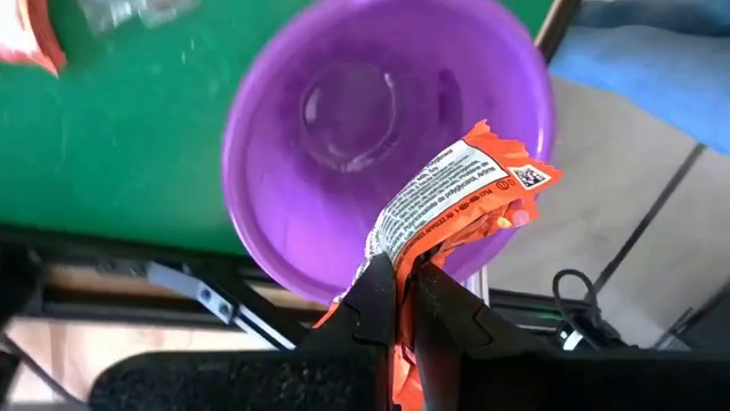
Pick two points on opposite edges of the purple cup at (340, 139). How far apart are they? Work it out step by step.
Physical size: about 15.2 cm
Endpoints: (230, 212), (519, 23)
Size in pixels = sqrt((519 - 230)^2 + (212 - 23)^2) = 345 px
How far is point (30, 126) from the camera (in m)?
0.24
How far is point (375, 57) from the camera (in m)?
0.25
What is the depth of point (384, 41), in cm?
22.5
